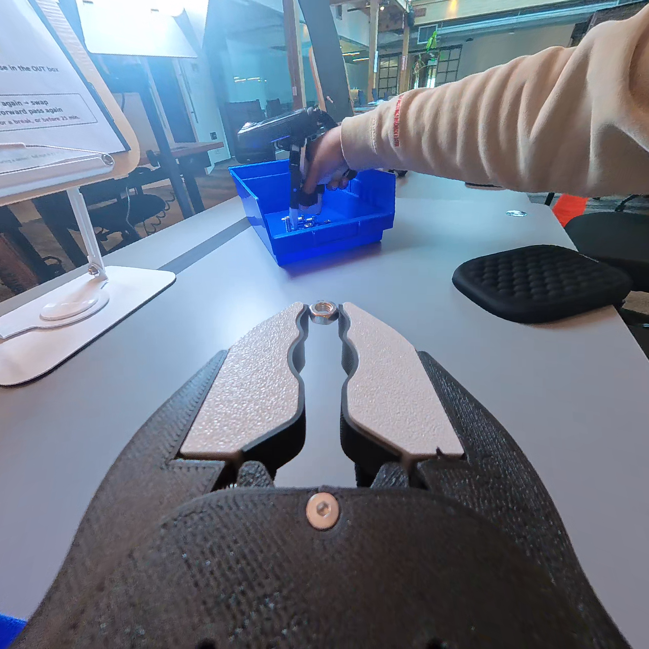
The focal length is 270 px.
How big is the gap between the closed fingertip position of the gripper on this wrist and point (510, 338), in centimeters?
22.7

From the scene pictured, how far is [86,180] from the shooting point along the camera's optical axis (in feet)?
1.015

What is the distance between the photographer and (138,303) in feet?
1.177

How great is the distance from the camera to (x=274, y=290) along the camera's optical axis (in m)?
0.373

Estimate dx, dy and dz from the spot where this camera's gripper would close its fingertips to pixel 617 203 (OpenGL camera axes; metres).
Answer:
(2.790, 1.142, -2.449)

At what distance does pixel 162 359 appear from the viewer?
11.10 inches

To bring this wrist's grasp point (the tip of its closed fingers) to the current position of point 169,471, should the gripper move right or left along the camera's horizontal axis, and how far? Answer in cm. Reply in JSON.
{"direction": "left", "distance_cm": 3.3}

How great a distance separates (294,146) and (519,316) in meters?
0.388

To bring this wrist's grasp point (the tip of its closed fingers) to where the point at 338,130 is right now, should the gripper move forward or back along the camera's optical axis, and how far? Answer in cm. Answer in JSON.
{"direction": "forward", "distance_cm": 25.8}

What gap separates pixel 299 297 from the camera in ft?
1.167

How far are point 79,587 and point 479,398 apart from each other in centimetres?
24.5

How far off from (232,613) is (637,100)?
0.408 meters

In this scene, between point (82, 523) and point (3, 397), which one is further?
point (3, 397)

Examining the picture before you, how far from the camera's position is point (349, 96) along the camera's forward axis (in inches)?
43.71

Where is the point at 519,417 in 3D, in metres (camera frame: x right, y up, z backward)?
(0.148, -0.071, -0.207)

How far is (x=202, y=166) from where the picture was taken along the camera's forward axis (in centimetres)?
195.1

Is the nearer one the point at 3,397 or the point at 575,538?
the point at 575,538

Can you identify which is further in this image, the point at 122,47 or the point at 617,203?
the point at 617,203

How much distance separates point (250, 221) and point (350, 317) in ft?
1.824

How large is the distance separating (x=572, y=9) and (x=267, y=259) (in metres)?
7.760

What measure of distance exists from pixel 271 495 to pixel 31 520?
233 mm

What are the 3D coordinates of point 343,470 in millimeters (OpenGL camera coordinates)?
(13, -100, -186)

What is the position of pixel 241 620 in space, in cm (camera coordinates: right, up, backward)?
(-1.2, -4.1, -3.8)

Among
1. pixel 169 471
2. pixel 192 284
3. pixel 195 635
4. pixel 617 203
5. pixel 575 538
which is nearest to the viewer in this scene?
pixel 195 635

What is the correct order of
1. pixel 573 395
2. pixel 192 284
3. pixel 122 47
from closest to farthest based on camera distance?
pixel 573 395
pixel 192 284
pixel 122 47

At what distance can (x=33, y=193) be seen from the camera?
0.268 meters

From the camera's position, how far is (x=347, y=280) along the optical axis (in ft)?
1.247
